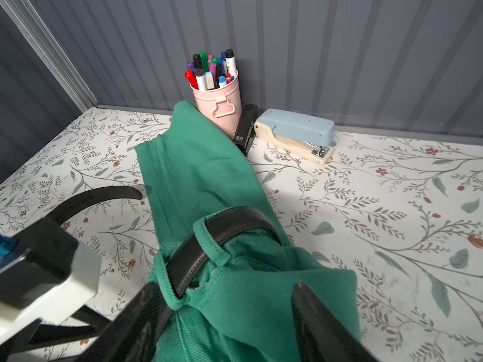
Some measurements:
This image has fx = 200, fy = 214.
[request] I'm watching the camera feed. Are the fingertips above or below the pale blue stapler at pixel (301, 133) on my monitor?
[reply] In the photo, the fingertips are below the pale blue stapler at pixel (301, 133).
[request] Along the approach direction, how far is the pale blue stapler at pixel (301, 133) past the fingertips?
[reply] The pale blue stapler at pixel (301, 133) lies ahead of the gripper tips, along the gripper axis, by 28.0 centimetres.
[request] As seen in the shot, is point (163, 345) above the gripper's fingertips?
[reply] No.
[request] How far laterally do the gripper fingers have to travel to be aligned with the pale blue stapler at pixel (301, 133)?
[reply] I need to move sideways to line up with the pale blue stapler at pixel (301, 133), and the move is 12.4 centimetres to the right.
